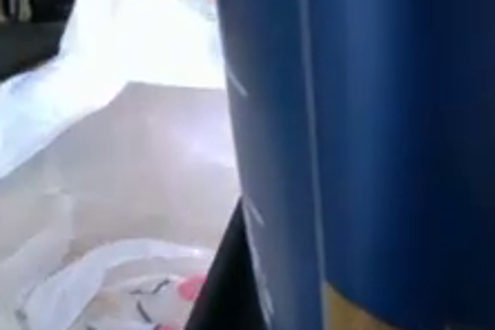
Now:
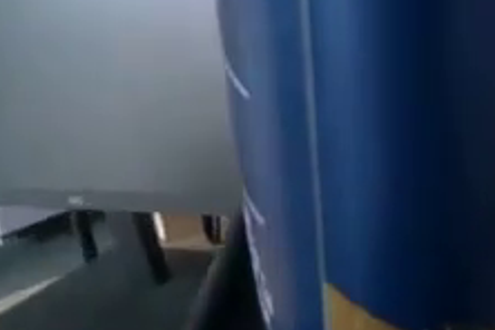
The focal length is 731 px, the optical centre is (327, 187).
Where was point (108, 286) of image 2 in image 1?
out of view
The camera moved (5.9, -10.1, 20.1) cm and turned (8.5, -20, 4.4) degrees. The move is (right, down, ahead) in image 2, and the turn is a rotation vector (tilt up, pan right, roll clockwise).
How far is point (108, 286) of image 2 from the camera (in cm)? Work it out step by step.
In image 1: out of view, so can't triangulate
Estimated depth ≈ 68.5 cm
